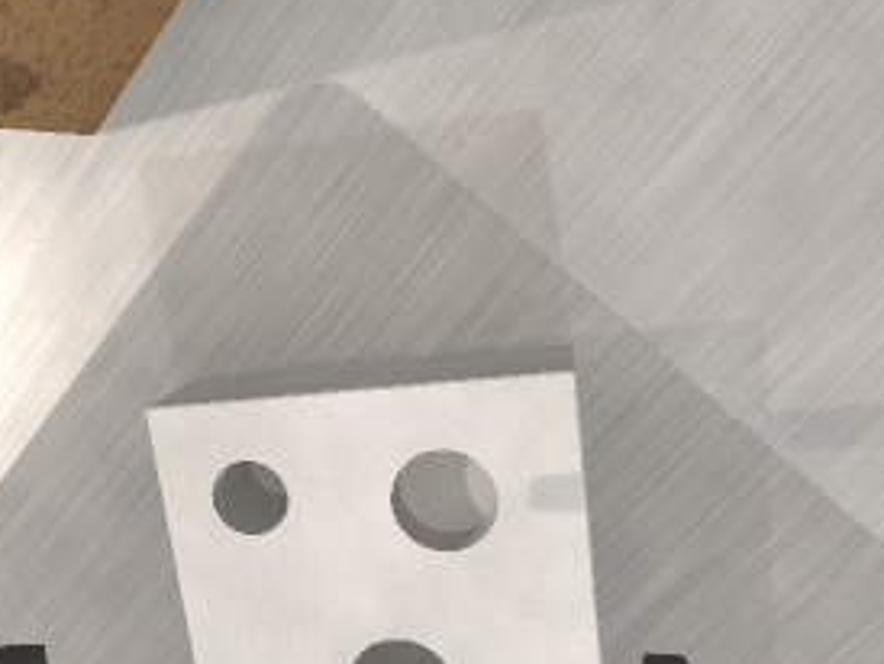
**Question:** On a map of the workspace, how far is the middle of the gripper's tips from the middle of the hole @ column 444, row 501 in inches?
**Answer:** 0.5

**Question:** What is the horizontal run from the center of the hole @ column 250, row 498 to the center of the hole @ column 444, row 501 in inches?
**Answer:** 1.6

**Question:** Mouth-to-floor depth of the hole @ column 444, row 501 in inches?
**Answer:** 0.4

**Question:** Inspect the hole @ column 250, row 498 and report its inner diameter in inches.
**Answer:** 0.6

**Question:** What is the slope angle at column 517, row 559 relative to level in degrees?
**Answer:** 0

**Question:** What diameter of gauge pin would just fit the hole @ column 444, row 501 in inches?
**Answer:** 0.8

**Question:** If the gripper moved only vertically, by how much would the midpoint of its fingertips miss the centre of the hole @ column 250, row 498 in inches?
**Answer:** 1.2

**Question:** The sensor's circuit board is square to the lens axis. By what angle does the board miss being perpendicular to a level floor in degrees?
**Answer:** 78

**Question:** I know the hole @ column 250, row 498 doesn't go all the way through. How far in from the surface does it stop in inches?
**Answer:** 0.9

